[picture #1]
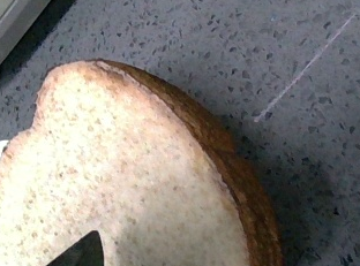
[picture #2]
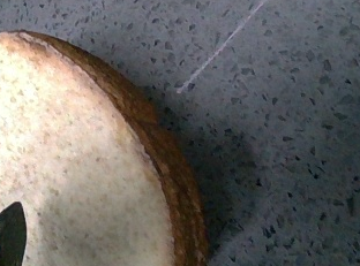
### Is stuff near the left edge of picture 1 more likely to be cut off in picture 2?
yes

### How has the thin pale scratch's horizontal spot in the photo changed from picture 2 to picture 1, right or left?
right

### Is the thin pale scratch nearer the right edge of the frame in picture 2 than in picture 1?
no

